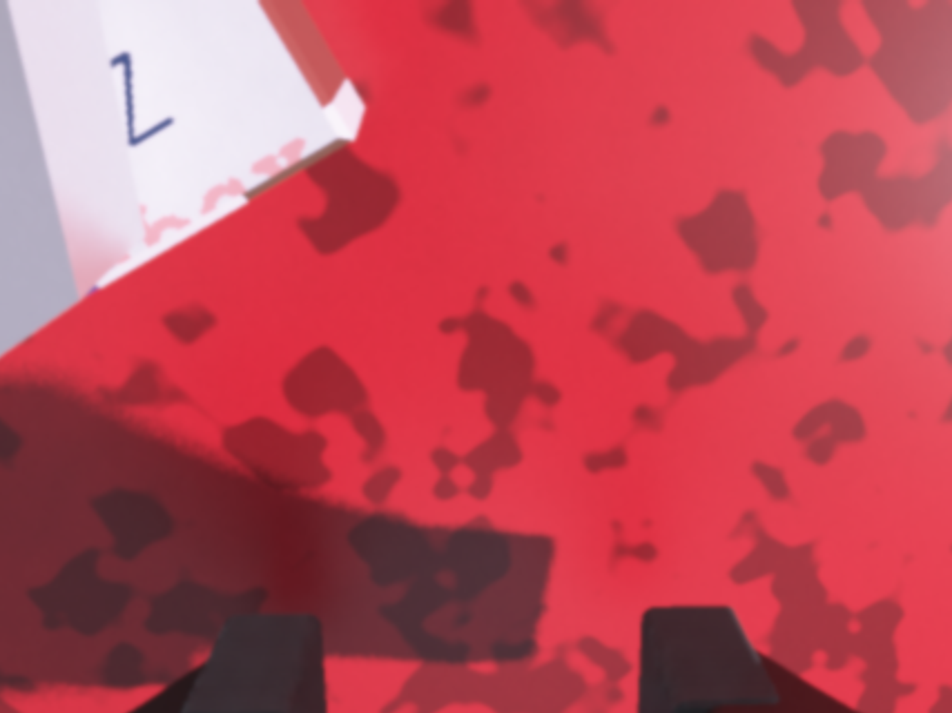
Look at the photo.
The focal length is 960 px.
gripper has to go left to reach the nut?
Yes
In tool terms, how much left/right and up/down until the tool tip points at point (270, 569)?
2.5 cm to the left, 0.9 cm up
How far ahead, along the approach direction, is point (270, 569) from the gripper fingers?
1.0 cm
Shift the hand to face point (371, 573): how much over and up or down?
1.3 cm to the left, 0.8 cm up
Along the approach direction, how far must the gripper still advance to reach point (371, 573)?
1.1 cm
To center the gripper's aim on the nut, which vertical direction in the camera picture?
Up
